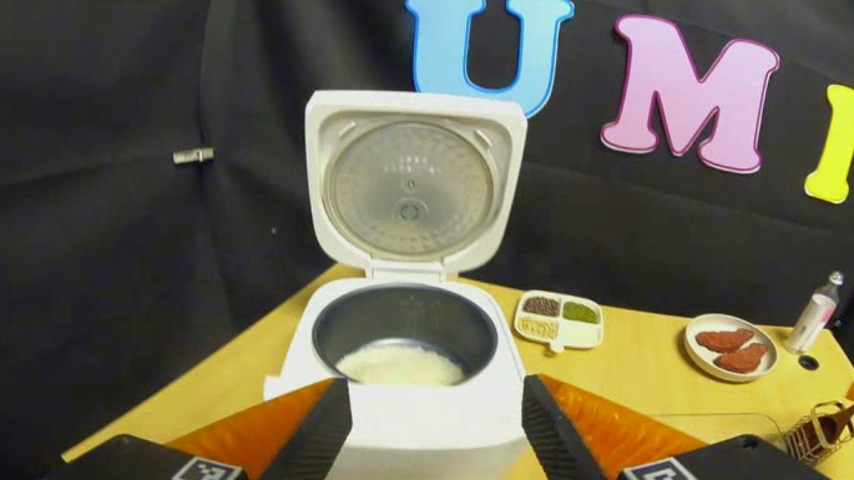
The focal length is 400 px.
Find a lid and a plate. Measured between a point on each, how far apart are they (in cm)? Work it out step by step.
Lid: pixel (415, 152), depth ≈ 44.2 cm
Plate: pixel (710, 323), depth ≈ 60.5 cm
Gap in the image plane ≈ 65.2 cm
Depth gap = 60.5 − 44.2 = 16.3 cm
Straight-line distance = √(gap in the image plane² + depth gap²) = √(65.2² + 16.3²) = 67.2 cm
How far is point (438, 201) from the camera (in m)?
0.475
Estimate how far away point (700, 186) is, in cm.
66.5
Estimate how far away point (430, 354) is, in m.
0.500
